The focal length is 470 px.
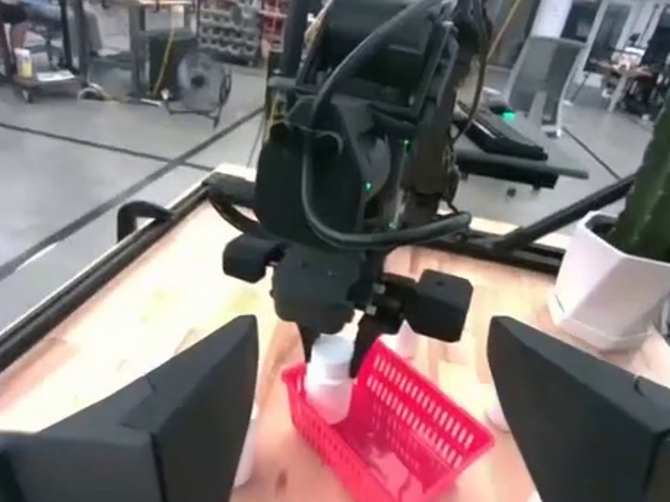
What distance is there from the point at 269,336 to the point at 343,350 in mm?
135

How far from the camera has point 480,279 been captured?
62.8 cm

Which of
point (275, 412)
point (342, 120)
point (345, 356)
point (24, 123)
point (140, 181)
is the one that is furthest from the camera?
point (24, 123)

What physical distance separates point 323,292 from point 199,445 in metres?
0.197

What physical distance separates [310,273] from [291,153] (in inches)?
3.21

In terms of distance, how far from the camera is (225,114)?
11.768 ft

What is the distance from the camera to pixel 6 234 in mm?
1952

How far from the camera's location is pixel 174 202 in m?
0.655

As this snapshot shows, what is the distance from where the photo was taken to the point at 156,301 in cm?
49.6

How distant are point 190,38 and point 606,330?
4.088 meters

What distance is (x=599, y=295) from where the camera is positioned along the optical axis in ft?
1.902

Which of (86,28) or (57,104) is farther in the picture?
(86,28)

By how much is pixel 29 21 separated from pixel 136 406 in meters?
4.792

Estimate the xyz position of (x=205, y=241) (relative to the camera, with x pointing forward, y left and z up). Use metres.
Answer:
(0.603, 0.166, 0.012)

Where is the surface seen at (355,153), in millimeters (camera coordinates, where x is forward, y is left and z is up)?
(208, -9, 43)

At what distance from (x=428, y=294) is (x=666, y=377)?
0.398 metres

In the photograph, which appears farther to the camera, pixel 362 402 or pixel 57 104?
pixel 57 104

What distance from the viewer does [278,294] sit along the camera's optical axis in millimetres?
277

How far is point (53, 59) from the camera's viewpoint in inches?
153.36

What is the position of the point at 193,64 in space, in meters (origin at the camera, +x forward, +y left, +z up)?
(3.942, 1.185, 1.557)

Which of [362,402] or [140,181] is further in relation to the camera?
[140,181]

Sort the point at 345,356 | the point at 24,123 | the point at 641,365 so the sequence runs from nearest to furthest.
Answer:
1. the point at 345,356
2. the point at 641,365
3. the point at 24,123

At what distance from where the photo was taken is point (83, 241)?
199.7cm
